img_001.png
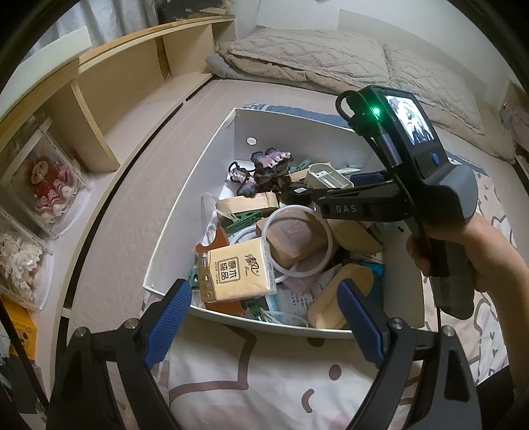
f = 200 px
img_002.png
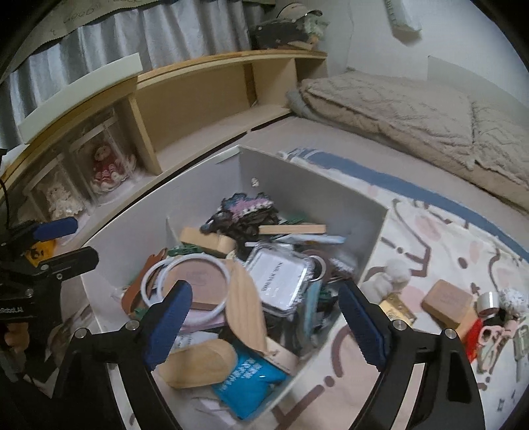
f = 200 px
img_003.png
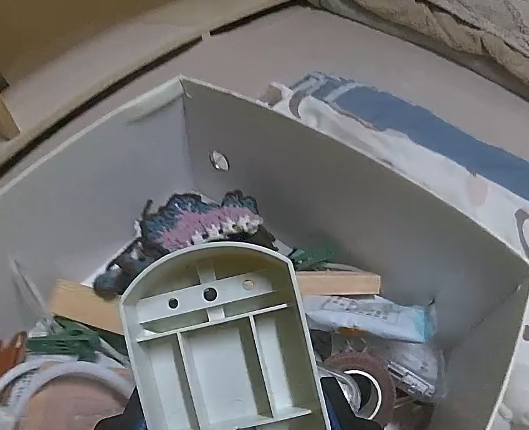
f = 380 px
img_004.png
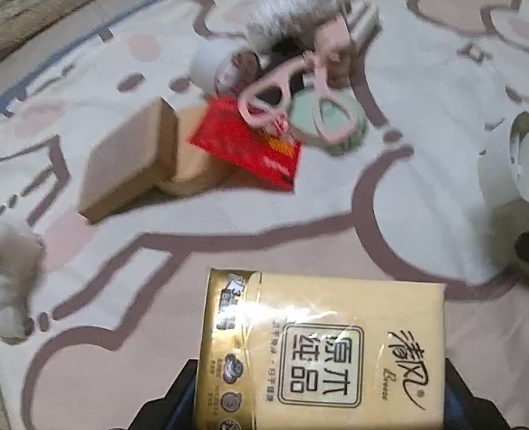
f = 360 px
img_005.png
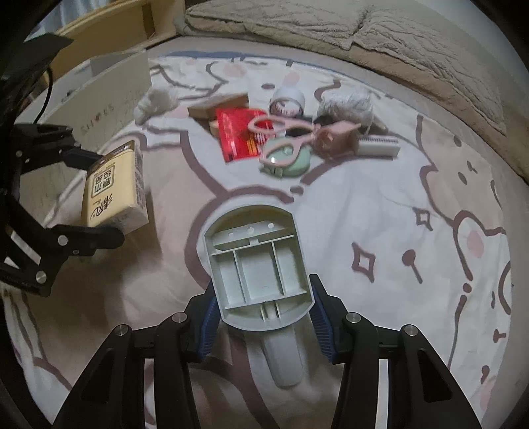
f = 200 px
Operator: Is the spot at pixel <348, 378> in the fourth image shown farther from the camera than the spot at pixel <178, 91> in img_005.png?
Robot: No.
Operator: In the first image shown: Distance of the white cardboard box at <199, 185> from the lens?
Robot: 22.8 centimeters.
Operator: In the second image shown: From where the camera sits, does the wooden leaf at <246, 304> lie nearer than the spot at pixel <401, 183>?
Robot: Yes.
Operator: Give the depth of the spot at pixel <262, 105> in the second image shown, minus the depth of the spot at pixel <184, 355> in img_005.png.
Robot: 85.2 centimeters.
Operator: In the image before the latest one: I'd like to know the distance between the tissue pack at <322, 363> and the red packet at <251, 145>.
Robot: 14.0 centimeters.
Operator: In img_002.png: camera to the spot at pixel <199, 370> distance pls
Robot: 13.9 centimeters.
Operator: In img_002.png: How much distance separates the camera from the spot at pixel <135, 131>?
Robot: 41.0 centimeters.
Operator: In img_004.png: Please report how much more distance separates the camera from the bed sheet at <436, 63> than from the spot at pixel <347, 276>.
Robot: 8.9 centimeters.
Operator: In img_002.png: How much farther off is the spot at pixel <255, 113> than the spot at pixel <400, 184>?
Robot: 41.8 centimeters.
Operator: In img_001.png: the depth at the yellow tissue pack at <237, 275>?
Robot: 17.9 centimeters.
